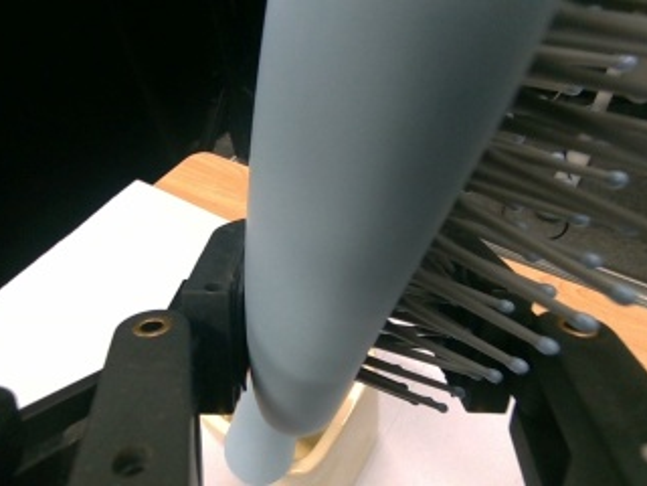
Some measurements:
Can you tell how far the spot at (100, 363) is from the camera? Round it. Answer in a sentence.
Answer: The estimated depth of the spot at (100, 363) from the camera is 36 cm.
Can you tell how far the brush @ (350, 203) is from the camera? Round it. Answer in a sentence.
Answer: The estimated depth of the brush @ (350, 203) from the camera is 5 cm.
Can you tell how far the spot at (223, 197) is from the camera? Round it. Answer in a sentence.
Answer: The estimated depth of the spot at (223, 197) from the camera is 52 cm.
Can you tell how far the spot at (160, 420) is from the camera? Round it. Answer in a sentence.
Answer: The estimated depth of the spot at (160, 420) from the camera is 5 cm.
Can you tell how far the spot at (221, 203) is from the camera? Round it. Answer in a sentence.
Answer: The estimated depth of the spot at (221, 203) from the camera is 52 cm.
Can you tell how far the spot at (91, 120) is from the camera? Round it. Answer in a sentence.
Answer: The estimated depth of the spot at (91, 120) from the camera is 109 cm.
